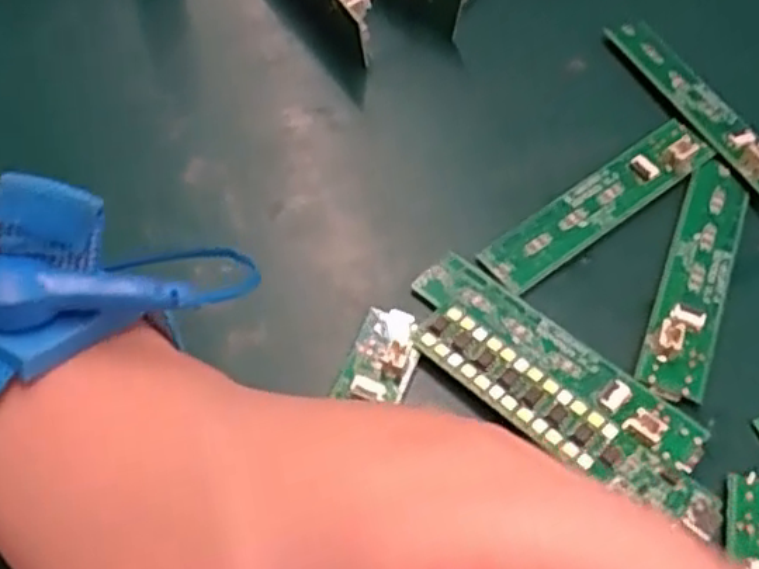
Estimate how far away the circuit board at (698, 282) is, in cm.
24.4
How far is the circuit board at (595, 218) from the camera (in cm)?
25.8
